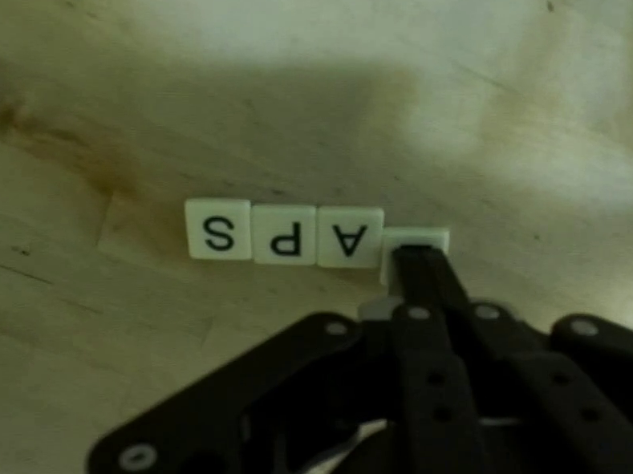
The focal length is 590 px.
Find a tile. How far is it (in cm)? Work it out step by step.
Position in the image: (348, 223)
Edge pixels: (317, 236), (382, 236)
Span in the image = 382 − 317 = 65 px
Actual span ≈ 1.9 cm
Distance = focal length × actual span / span in the image = 590 × 1.9 / 65 = 17.2 cm
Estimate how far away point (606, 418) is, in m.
0.087
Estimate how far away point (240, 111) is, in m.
0.156
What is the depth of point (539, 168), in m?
0.160
